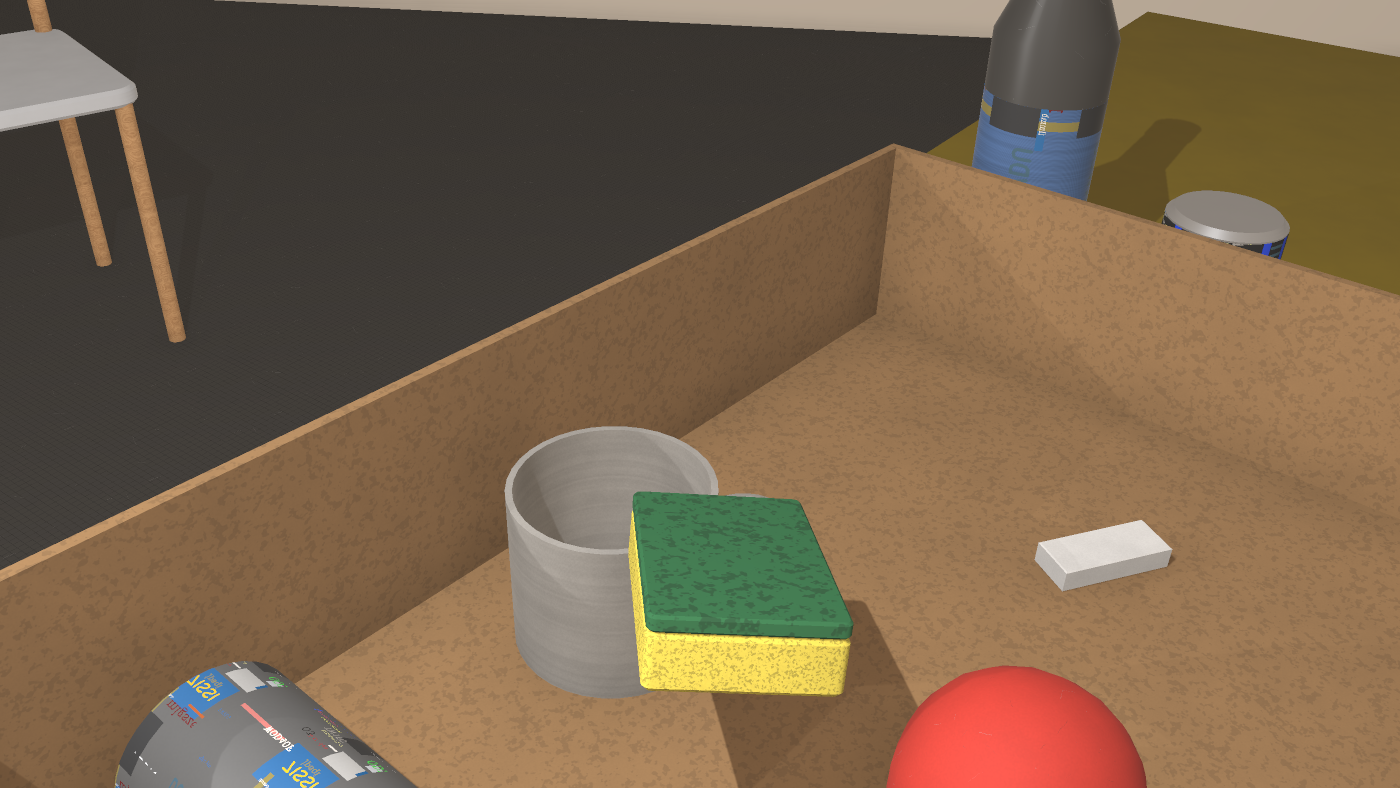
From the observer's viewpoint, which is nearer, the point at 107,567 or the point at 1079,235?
the point at 107,567

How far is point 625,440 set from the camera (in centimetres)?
55.3

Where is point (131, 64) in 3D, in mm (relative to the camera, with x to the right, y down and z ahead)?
(-1615, -936, 3457)

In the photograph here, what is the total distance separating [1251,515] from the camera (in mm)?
641

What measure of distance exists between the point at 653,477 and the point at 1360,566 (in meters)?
0.358

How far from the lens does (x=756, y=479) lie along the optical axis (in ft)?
2.151

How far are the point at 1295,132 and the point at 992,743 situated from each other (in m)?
0.991

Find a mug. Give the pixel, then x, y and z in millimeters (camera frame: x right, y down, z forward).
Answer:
(582, 584), at (-47, 76, 487)

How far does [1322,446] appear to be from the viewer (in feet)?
2.143

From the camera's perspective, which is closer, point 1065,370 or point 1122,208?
point 1065,370

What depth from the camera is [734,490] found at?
64.7 centimetres

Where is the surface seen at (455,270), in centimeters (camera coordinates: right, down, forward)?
(-48.8, -24.7, 242.8)

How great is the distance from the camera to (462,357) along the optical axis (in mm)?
528

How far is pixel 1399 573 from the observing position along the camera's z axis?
604 mm

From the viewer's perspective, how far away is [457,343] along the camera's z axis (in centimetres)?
218.6

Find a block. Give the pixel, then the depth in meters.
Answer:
(1102, 555), 0.590 meters

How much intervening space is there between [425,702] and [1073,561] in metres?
0.309

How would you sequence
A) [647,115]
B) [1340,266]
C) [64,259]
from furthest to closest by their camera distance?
[647,115] > [64,259] > [1340,266]

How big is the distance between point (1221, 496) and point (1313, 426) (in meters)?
0.061
